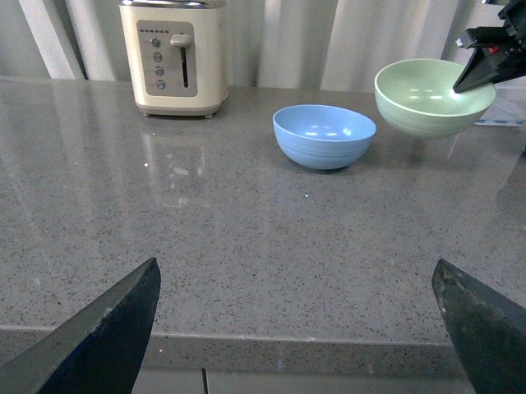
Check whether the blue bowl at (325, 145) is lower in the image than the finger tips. no
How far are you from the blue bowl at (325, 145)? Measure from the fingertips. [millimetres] ~294 mm
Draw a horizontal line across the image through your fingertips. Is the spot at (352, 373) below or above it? below
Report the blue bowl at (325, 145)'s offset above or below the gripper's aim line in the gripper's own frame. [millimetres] down: 63 mm
